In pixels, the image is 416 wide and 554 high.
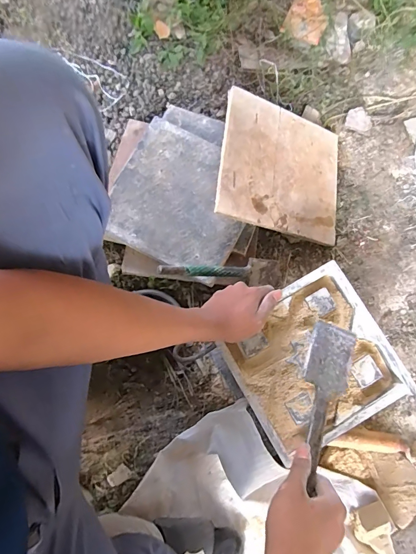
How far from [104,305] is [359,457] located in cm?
50.8

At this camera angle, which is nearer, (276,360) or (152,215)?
(276,360)

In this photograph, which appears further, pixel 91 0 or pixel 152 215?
pixel 91 0

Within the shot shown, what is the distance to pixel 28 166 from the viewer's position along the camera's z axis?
0.937 ft

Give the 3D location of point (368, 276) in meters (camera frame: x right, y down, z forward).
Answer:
(0.321, 0.000, 0.664)

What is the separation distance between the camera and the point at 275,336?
53.6 cm

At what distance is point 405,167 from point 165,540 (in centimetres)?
81.4

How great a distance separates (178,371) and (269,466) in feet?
0.775

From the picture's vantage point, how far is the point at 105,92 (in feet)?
2.563

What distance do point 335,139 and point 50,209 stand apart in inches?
24.23

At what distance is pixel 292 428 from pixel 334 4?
87.9 centimetres

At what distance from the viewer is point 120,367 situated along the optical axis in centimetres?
66.9

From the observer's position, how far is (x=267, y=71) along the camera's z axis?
0.756 meters

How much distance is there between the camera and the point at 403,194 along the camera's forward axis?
2.275 ft

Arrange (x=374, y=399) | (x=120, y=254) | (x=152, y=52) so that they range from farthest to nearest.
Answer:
(x=152, y=52), (x=120, y=254), (x=374, y=399)

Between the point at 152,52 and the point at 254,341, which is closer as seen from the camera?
the point at 254,341

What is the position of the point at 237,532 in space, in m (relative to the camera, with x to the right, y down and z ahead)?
(0.052, 0.442, 0.583)

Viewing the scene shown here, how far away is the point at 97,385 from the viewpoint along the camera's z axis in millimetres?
661

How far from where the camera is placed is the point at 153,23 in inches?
29.76

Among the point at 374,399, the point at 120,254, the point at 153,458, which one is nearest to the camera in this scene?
the point at 374,399

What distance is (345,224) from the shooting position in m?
0.687

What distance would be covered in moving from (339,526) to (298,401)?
17.6 cm

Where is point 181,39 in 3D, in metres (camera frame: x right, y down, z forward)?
(-0.052, -0.510, 0.786)
